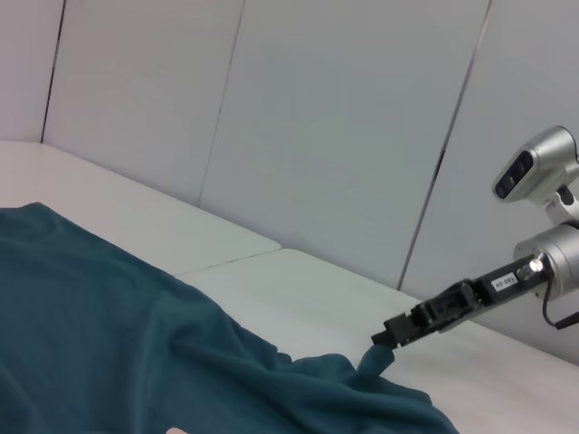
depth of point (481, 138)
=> 29.4in
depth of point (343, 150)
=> 32.9in
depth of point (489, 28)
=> 28.7in
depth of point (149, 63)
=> 38.9in
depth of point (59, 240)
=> 23.8in
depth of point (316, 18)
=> 32.9in
